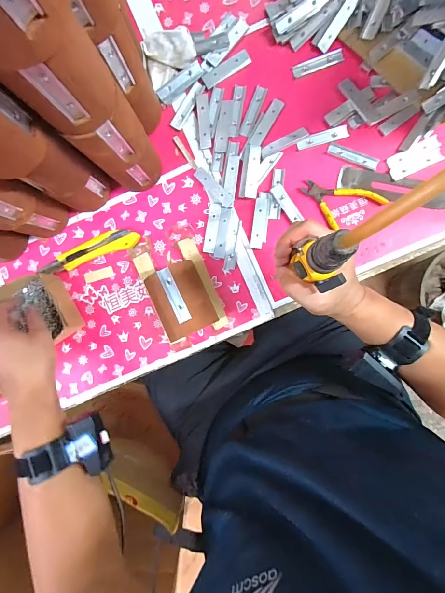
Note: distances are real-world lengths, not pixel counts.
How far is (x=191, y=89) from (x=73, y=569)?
0.64 m

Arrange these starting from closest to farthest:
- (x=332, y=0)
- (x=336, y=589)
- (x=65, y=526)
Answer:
(x=336, y=589)
(x=65, y=526)
(x=332, y=0)

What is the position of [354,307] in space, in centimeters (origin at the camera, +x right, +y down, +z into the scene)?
(15.5, 1.2, 36.8)

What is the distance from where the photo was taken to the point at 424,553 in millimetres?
190

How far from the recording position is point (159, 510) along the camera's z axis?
0.48m

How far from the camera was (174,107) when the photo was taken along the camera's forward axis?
1.633 feet

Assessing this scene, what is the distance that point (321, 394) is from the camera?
1.387ft

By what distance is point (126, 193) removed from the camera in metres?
0.51

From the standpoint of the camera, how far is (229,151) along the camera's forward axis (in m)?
0.49

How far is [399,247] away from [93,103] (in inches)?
17.98

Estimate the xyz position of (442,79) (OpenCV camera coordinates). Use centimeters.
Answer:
(31.5, -31.1, 44.9)

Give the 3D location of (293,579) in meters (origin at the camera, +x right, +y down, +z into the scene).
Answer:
(0.049, 0.196, 0.217)

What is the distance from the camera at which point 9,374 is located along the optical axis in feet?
1.22

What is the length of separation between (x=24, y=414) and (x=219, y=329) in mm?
278

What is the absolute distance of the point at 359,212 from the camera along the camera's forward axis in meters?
0.49

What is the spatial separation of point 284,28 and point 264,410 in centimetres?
55.6

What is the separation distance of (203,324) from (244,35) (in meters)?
0.45

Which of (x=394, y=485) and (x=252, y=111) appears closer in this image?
(x=394, y=485)

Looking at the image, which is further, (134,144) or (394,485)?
(134,144)

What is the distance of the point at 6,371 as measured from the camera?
370 mm

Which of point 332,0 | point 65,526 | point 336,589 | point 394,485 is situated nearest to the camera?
point 336,589

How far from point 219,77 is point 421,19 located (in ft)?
0.93

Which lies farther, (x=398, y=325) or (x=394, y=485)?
(x=398, y=325)
